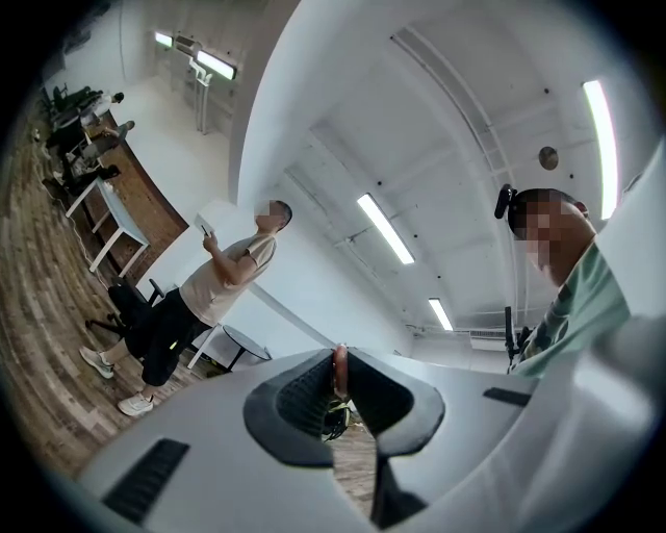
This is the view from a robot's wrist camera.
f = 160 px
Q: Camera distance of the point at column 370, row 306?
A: 3.77m.
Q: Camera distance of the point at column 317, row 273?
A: 3.12m.
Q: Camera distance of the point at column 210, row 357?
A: 1.90m.
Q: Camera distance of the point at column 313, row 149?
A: 2.15m.
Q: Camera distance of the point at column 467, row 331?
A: 3.26m.
